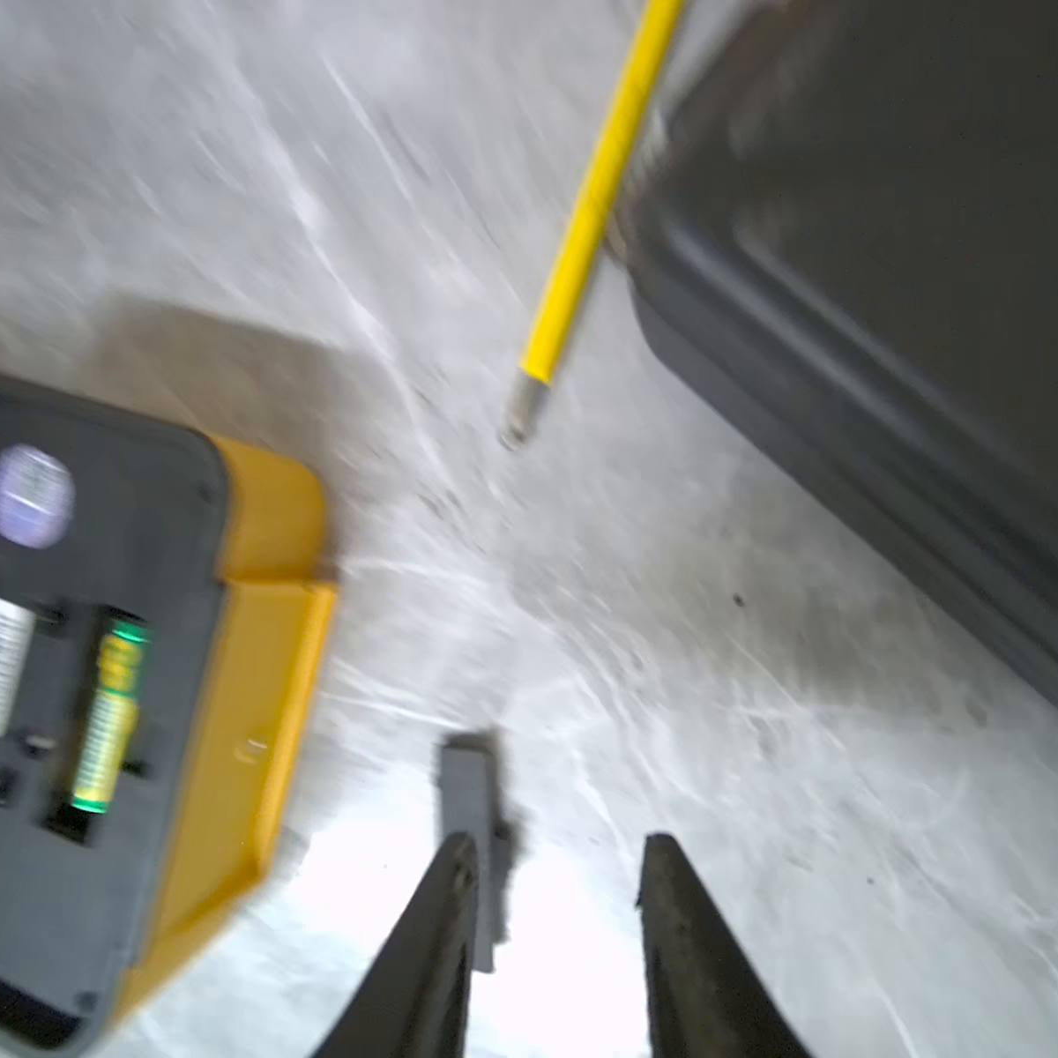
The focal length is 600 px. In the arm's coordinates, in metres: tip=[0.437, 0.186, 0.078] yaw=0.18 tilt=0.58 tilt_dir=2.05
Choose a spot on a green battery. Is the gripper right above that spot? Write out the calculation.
Green battery: at (112, 718)
Spot straight below the gripper: (603, 750)
Gap right in the picture ≈ -0.120 m
Gap up in the picture ≈ 0.011 m
Picture right, in the arm's axes = (cos(yaw), sin(yaw)) = (cos(0.18), sin(0.18)) = (0.984, 0.179)
Picture up, in the arm's axes = (-sin(yaw), cos(yaw)) = (-0.179, 0.984)
Move = gap right * picture right + gap up * picture up = -0.120 * (0.984, 0.179) + 0.011 * (-0.179, 0.984) = (-0.120, -0.011) m
Goal = tip + move = (0.437, 0.186) + (-0.120, -0.011) = (0.317, 0.175) m
Length of the move = sqrt((-0.120)^2 + (-0.011)^2) = 0.121 m
Lined up (within 0.02 m)? 0.121 >= 0.02, so no
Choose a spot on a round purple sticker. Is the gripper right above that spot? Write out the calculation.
Round purple sticker: at (30, 487)
Spot straight below the gripper: (603, 750)
Gap right in the picture ≈ -0.147 m
Gap up in the picture ≈ 0.065 m
Picture right, in the arm's axes = (cos(yaw), sin(yaw)) = (cos(0.18), sin(0.18)) = (0.984, 0.179)
Picture up, in the arm's axes = (-sin(yaw), cos(yaw)) = (-0.179, 0.984)
Move = gap right * picture right + gap up * picture up = -0.147 * (0.984, 0.179) + 0.065 * (-0.179, 0.984) = (-0.156, 0.038) m
Goal = tip + move = (0.437, 0.186) + (-0.156, 0.038) = (0.281, 0.224) m
Length of the move = sqrt((-0.156)^2 + 0.038^2) = 0.161 m
Lined up (within 0.02 m)? 0.161 >= 0.02, so no
